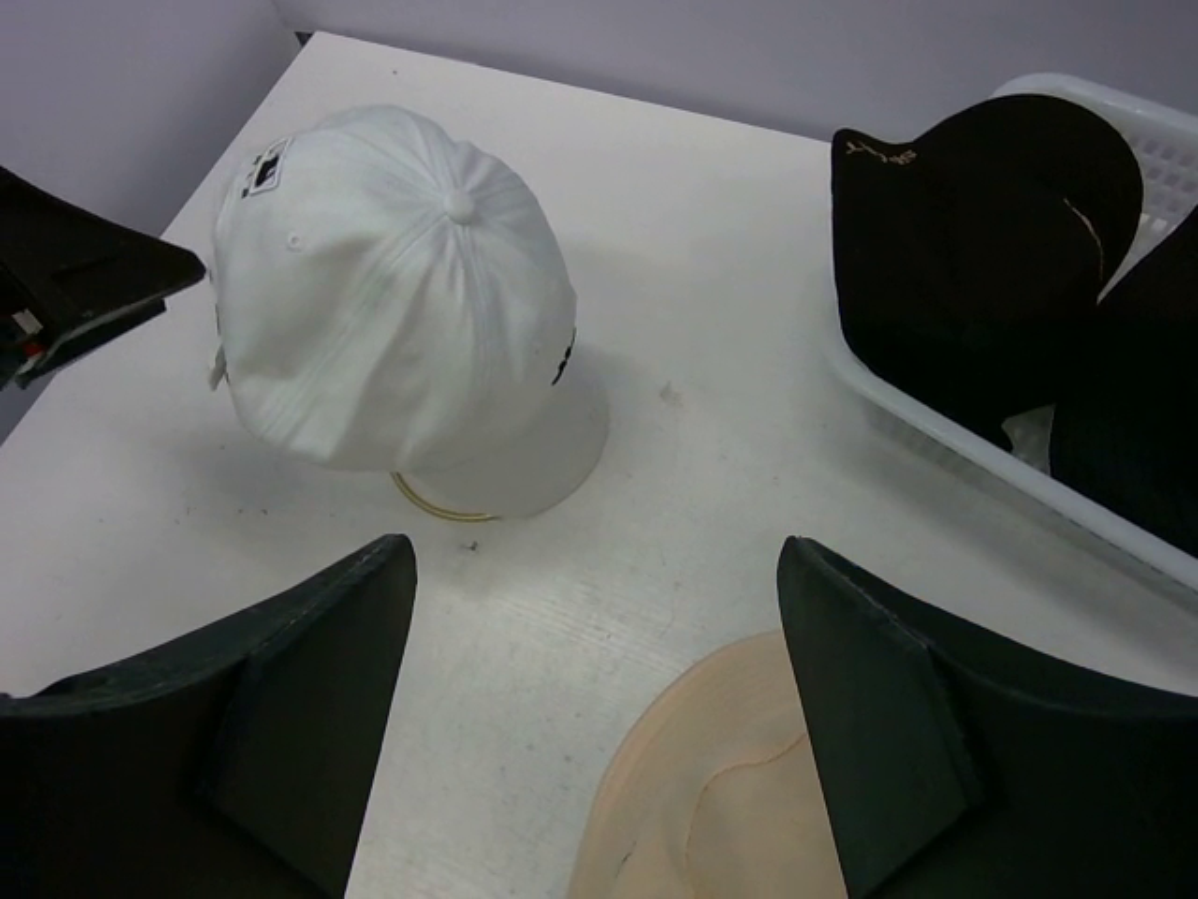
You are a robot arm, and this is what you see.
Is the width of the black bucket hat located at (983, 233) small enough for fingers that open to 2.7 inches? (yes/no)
no
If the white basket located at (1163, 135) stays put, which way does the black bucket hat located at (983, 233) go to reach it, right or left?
right
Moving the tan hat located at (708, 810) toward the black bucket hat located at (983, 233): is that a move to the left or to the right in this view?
right
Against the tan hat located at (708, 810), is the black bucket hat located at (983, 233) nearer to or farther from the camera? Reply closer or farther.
farther
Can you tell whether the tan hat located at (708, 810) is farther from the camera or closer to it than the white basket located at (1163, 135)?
closer
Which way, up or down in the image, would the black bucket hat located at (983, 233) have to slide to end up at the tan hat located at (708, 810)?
down
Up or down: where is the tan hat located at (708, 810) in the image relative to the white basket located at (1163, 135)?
down
